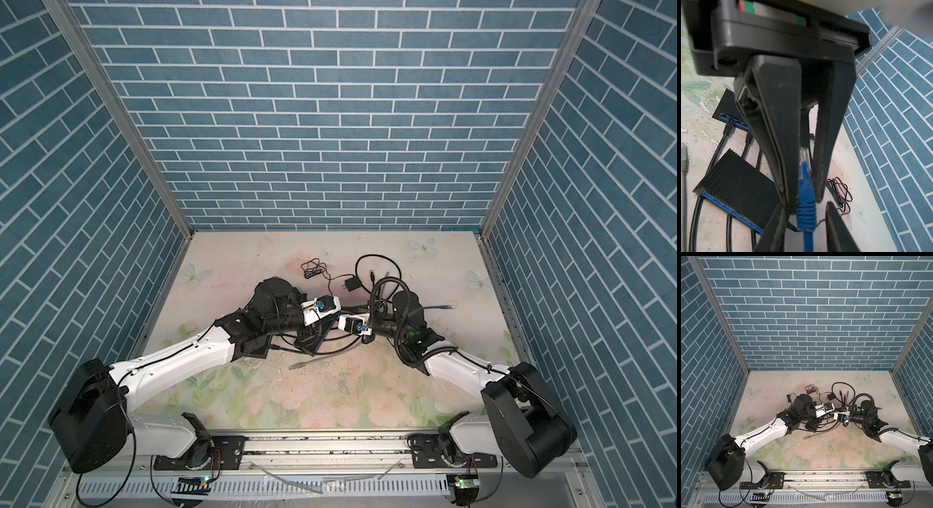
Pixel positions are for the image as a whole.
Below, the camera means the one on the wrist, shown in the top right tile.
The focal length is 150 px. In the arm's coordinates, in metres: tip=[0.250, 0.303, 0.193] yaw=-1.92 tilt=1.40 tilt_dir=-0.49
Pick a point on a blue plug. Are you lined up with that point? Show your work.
Blue plug: at (804, 168)
Going straight down, the gripper lands at: (801, 210)
Gap right in the image ≈ -0.012 m
Gap up in the image ≈ 0.013 m
Image right, in the arm's axes = (cos(yaw), sin(yaw)) = (cos(-1.92), sin(-1.92)) = (-0.342, -0.940)
Image up, in the arm's axes = (-sin(yaw), cos(yaw)) = (0.940, -0.342)
Move = gap right * image right + gap up * image up = -0.012 * (-0.342, -0.940) + 0.013 * (0.940, -0.342) = (0.016, 0.007) m
New position = tip + move = (0.250, 0.303) + (0.016, 0.007) = (0.266, 0.310) m
Length of the move = sqrt(0.016^2 + 0.007^2) = 0.017 m
Lined up (within 0.02 m)? 0.017 < 0.02, so yes
